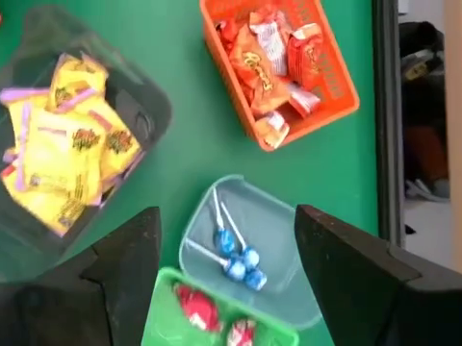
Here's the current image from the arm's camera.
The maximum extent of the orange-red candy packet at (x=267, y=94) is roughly 8.0 centimetres.
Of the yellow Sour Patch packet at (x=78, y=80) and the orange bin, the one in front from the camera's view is the yellow Sour Patch packet.
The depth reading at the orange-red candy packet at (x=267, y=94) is 30.1 centimetres.
